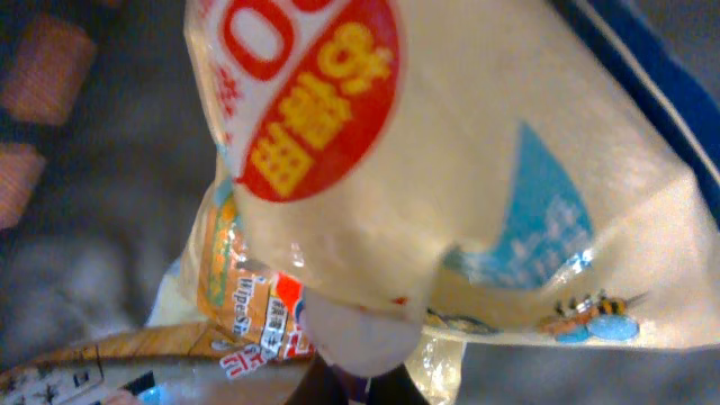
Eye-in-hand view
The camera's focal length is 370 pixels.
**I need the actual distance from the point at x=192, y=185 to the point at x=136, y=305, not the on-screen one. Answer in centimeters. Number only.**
6.4

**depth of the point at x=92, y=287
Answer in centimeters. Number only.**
16.7

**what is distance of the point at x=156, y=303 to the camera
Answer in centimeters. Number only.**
16.0

